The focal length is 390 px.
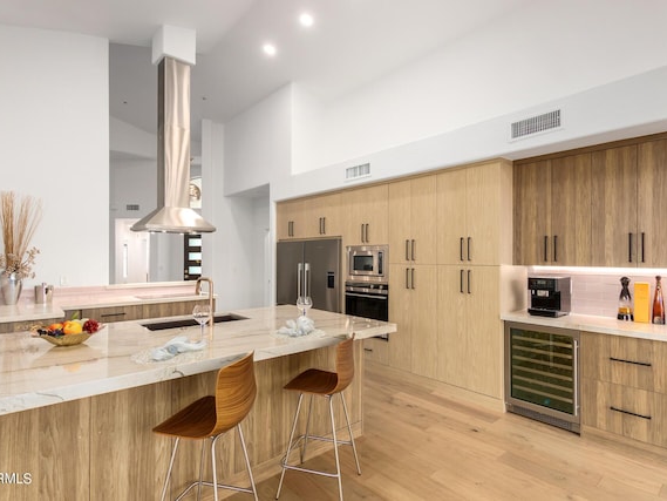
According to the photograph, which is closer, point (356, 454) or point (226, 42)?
point (356, 454)

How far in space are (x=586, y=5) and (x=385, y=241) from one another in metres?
2.75

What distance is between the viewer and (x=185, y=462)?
207cm

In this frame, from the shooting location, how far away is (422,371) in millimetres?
4081

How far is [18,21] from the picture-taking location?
13.5ft

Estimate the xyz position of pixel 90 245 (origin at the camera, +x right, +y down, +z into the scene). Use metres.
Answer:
(-2.85, -0.06, 4.52)

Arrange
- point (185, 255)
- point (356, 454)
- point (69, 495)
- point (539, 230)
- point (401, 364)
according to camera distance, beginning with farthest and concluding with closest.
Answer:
point (185, 255) → point (401, 364) → point (539, 230) → point (356, 454) → point (69, 495)

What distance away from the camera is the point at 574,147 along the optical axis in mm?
3131

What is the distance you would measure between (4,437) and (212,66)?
5196 mm

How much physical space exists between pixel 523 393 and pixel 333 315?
1753 millimetres

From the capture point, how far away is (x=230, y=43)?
16.0 ft

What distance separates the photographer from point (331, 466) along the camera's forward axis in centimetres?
252

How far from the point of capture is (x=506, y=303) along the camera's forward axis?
3.55m

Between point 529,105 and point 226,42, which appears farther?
point 226,42

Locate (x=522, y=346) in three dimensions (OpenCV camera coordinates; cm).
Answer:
(162, 83, 340)

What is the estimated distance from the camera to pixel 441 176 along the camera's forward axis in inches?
155

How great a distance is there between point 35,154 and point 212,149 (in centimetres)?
345

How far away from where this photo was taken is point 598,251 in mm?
3205

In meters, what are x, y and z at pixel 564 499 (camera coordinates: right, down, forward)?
(1.30, 1.40, 2.23)

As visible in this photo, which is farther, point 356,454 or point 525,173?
point 525,173

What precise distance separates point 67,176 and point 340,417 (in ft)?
13.2

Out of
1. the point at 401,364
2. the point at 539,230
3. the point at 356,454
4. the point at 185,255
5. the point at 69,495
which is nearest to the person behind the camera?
the point at 69,495

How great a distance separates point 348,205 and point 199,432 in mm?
3548
